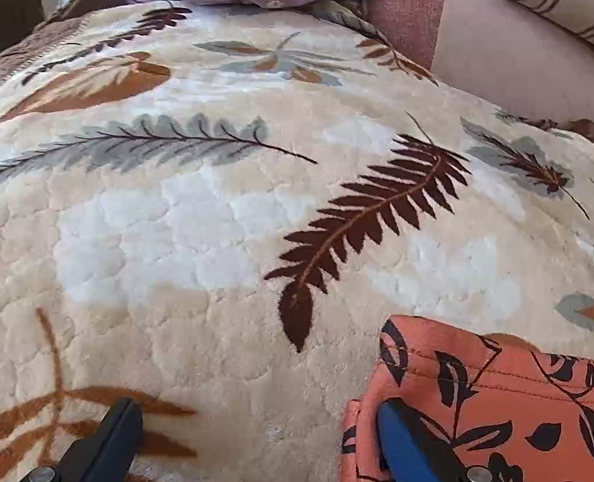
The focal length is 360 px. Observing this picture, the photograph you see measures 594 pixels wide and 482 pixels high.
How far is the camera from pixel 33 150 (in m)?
0.203

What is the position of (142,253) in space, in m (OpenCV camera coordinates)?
(-0.070, 0.004, 0.155)

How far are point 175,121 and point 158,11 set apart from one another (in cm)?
29.6

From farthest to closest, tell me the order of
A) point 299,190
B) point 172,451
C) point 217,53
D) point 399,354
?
point 217,53 > point 299,190 > point 399,354 > point 172,451

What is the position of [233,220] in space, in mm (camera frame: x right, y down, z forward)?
(-31, -10, 179)

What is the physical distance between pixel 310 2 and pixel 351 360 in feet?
1.436

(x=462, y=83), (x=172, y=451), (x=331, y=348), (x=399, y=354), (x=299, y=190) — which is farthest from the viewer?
(x=462, y=83)

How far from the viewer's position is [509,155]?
30.4 centimetres

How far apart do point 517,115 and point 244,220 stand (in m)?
0.462

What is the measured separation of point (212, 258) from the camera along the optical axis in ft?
0.528

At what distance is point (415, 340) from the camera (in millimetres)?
125

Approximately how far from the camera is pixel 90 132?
0.220 meters

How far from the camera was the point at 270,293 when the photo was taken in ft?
0.507

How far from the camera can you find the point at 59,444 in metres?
0.089

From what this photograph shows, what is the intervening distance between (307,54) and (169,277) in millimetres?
318

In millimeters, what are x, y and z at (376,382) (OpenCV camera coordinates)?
(28, 48, 117)

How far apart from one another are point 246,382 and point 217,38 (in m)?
0.370

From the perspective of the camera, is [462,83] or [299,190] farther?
[462,83]

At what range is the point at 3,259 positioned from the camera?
0.454 feet

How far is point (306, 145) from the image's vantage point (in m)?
0.232

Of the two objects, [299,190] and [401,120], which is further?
[401,120]

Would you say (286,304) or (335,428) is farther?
(286,304)

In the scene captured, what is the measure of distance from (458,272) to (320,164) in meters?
0.104
